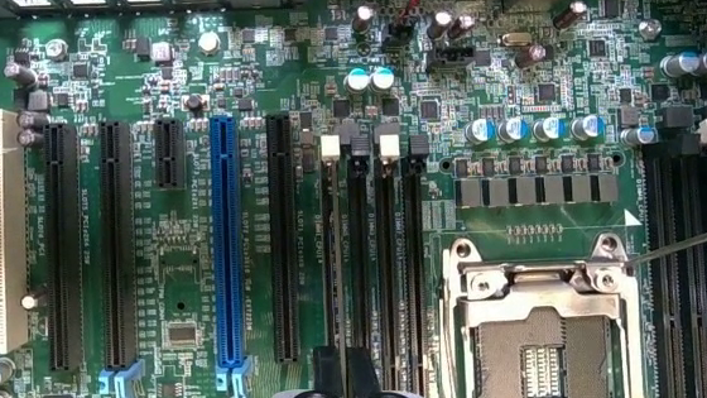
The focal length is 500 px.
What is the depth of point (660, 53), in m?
0.190
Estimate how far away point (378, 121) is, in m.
0.189
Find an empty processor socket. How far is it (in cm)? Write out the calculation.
Pixel: (542, 351)
Edges: (443, 353), (641, 347)
Apparent size = √((641 - 443)² + (353 - 347)²) = 198 px
Actual size ≈ 7.6 cm
Depth = focal length × actual size / apparent size = 500 × 7.6 / 198 = 19.2 cm
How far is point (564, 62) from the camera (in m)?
0.190
